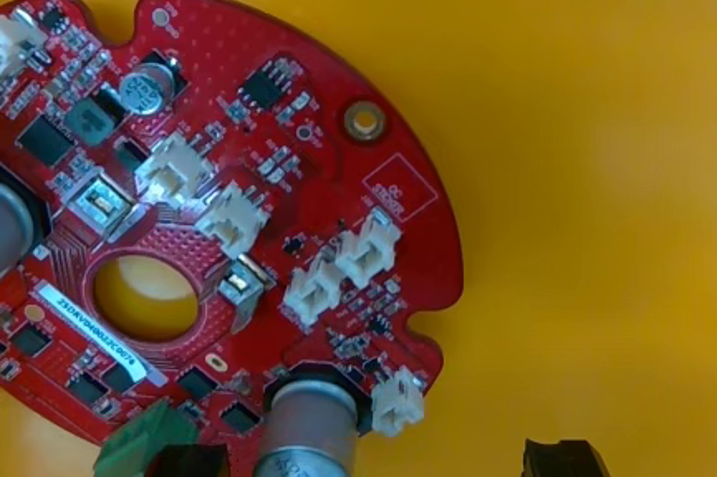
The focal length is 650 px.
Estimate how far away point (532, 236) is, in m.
0.118
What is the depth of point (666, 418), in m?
0.135
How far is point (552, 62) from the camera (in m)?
0.108
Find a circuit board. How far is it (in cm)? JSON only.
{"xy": [293, 211], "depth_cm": 10.0}
